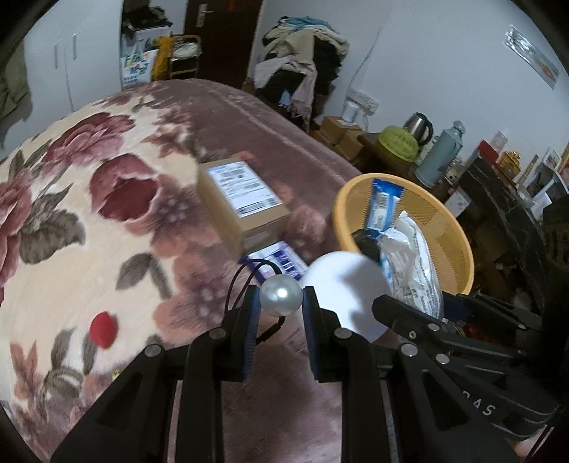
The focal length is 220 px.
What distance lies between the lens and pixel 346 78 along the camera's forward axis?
130.5 cm

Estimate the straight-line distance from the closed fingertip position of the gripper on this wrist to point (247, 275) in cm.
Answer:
21.1

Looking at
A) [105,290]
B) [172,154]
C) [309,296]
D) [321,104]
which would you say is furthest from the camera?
[321,104]

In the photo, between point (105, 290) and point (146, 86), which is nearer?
point (105, 290)

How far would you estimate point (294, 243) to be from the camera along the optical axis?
1.277 ft

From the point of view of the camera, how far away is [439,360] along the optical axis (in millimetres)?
62

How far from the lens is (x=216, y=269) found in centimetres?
31.7

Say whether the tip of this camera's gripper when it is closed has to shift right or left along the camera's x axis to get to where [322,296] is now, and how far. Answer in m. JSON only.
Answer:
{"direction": "right", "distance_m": 0.034}

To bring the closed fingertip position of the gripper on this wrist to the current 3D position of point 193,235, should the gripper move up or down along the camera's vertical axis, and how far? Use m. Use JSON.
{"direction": "up", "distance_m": 0.038}

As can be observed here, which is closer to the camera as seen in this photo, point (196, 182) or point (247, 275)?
point (247, 275)

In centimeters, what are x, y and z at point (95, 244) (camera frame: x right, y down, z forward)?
(-32.7, 1.1, 27.7)

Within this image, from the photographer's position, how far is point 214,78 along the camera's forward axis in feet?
5.76

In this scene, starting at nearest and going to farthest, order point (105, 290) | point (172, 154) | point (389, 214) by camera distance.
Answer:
point (105, 290) < point (389, 214) < point (172, 154)

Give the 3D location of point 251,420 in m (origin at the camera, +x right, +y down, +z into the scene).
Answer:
(-0.039, 0.225, 0.198)

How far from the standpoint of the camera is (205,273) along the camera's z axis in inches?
12.05

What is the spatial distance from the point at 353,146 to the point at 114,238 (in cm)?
140.1

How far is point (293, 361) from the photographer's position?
261 millimetres

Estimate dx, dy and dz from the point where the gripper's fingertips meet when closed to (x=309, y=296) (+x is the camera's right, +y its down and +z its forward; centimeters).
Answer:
(1.3, -0.5, -2.4)

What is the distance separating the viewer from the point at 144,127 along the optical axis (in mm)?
488

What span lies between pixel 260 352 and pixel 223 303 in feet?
0.28

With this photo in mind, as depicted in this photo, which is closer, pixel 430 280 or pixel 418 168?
pixel 430 280

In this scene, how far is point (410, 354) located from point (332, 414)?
245 millimetres

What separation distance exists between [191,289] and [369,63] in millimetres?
1703

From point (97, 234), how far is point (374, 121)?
5.508ft

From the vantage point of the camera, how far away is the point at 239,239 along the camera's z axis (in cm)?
30.6

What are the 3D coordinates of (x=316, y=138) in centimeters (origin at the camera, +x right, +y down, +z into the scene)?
(24.8, -74.8, 152.6)

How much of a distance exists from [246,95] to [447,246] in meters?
0.85
